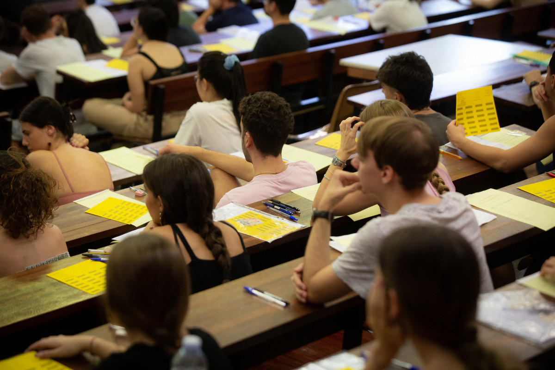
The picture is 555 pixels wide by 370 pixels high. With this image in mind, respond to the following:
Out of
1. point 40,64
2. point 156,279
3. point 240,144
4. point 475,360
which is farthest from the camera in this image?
point 40,64

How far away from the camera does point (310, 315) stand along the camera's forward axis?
304 centimetres

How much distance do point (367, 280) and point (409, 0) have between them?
8.74 m

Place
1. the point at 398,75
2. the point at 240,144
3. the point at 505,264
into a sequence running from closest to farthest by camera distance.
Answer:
the point at 505,264 < the point at 398,75 < the point at 240,144

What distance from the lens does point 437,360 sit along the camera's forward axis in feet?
7.06

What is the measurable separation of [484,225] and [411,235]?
1.81 meters

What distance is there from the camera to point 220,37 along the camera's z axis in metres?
11.5

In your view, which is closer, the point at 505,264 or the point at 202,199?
the point at 202,199

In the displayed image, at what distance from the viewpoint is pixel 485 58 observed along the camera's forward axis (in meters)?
8.77

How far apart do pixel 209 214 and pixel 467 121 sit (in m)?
2.62

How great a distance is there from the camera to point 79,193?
5504 millimetres

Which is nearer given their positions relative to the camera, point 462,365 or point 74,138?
point 462,365

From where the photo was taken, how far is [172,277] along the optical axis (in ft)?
7.89

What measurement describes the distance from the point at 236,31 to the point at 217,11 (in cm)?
241

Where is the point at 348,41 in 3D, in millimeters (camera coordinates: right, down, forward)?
(625, -1273, 10008)

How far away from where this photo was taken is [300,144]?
6.47 metres

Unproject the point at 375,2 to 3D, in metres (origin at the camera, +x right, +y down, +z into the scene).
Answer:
(1.28, -2.39, 14.72)

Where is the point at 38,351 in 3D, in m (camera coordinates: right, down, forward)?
(-0.60, 0.42, 2.83)

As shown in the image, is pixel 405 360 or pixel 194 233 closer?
pixel 405 360

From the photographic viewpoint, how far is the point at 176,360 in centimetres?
196

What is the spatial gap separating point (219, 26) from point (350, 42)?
11.0ft

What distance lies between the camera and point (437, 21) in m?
13.8

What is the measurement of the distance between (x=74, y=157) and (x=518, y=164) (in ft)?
7.08
